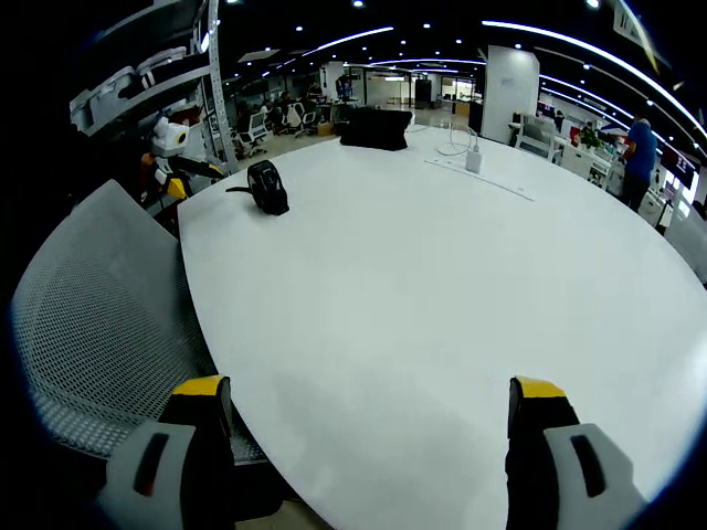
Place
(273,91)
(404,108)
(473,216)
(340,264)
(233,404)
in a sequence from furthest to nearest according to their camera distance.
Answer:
(404,108)
(273,91)
(473,216)
(340,264)
(233,404)

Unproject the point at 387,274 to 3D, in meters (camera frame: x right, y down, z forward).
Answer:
(0.028, 0.003, 0.260)

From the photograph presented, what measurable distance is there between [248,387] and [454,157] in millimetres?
709

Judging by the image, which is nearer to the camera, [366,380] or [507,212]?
[366,380]

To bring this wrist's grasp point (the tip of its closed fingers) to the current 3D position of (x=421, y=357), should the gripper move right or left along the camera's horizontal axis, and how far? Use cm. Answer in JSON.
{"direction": "right", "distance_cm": 4.6}

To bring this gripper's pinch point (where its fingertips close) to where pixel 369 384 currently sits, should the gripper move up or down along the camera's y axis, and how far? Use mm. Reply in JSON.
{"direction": "down", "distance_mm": 28}

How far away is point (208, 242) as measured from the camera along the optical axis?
34.0 centimetres

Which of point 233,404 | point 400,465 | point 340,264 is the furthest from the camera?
point 340,264

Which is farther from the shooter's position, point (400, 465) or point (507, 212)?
point (507, 212)

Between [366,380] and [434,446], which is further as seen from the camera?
[366,380]

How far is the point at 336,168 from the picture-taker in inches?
21.11

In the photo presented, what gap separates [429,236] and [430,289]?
97 millimetres

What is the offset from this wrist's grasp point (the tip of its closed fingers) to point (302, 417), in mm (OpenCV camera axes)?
(-50, 51, 26)

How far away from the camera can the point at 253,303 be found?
0.782ft

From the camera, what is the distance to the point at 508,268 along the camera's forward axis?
25.4cm

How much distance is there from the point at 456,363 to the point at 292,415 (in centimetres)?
14.1

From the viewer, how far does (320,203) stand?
15.55 inches

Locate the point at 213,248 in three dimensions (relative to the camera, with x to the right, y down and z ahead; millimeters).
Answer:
(-239, -37, 324)

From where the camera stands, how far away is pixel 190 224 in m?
0.404

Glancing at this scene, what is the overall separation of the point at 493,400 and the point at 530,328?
0.092 metres

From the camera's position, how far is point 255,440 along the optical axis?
13.4cm

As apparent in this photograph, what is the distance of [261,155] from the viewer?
3.632m

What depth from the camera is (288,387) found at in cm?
17.0

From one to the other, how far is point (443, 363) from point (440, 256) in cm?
14.0

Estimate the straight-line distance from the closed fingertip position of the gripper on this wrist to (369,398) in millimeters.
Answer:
52

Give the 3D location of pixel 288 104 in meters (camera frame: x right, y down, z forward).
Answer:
(-1.665, -3.803, 4.155)

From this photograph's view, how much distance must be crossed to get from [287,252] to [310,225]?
65 millimetres
